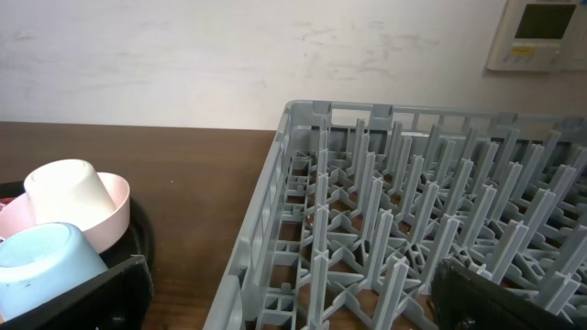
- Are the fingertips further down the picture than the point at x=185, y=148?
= yes
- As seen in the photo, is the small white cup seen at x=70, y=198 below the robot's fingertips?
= no
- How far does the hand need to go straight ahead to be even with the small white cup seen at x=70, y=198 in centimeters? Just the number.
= 17
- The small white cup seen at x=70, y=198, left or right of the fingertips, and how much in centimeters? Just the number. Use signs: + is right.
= -22
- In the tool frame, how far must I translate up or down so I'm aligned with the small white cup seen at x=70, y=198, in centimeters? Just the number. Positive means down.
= 8
